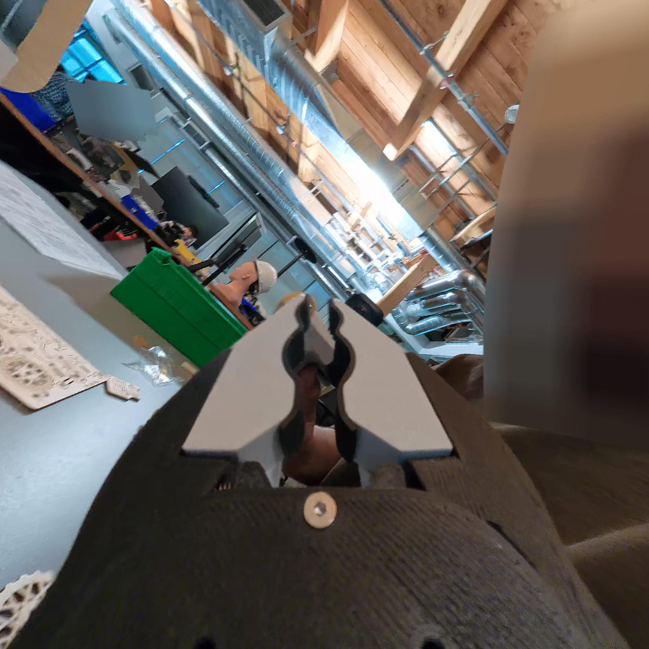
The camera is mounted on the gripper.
So how far away from us is the spot at pixel (16, 210) in this picture?
[A] 0.41 meters [B] 0.58 meters
=> A
What depth would a depth sensor at the camera report for the spot at pixel (413, 389)?
[A] 0.08 meters [B] 0.05 meters [C] 0.14 meters [D] 0.25 meters
=> A
please estimate depth for the spot at pixel (316, 14)
[A] 2.41 meters [B] 3.78 meters
=> A
In this picture, how far from the camera is the spot at pixel (374, 113)?
[A] 4.79 meters [B] 3.17 meters
=> B
